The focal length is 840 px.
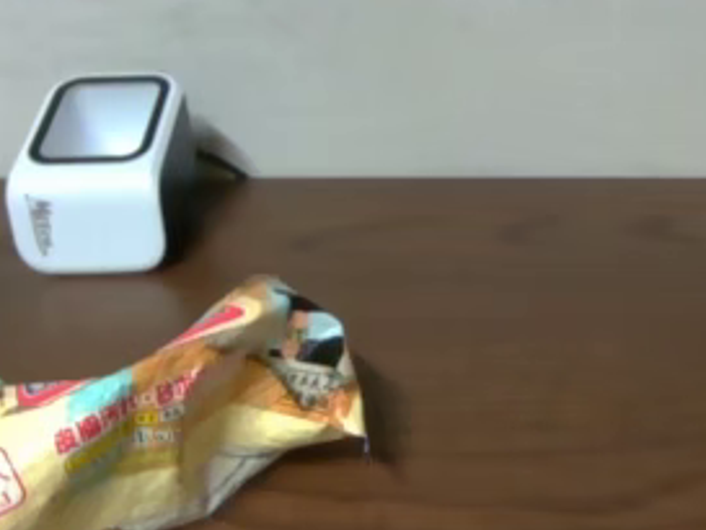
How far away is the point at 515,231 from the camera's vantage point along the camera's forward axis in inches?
21.17

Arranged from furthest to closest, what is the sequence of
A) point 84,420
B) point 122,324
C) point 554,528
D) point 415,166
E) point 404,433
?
point 415,166
point 122,324
point 404,433
point 554,528
point 84,420

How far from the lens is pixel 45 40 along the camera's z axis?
632mm

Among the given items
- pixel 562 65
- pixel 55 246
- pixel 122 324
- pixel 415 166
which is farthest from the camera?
pixel 415 166

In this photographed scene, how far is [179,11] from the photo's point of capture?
60.5 centimetres

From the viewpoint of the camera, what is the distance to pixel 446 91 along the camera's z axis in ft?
1.961

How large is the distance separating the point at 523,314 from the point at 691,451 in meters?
0.132

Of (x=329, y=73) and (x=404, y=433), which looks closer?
(x=404, y=433)

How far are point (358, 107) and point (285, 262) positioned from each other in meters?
0.149

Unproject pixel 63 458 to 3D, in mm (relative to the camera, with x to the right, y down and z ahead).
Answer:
(-88, 61, 275)

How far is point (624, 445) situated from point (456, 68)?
326 mm

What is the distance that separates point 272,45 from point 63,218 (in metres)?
0.189

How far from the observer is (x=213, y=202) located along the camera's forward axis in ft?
2.017

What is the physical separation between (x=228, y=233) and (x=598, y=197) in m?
0.252

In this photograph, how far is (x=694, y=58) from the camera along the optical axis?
21.85 inches

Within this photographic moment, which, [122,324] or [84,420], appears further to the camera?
[122,324]

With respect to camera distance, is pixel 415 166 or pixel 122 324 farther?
pixel 415 166

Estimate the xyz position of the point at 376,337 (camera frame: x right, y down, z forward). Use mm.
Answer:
(14, 38, 443)

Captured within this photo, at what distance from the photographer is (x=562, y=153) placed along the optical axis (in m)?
0.604

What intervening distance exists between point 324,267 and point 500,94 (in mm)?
187

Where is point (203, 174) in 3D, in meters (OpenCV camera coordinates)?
(-0.109, -0.067, 0.659)

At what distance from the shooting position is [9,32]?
634 millimetres

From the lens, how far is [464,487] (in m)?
0.339
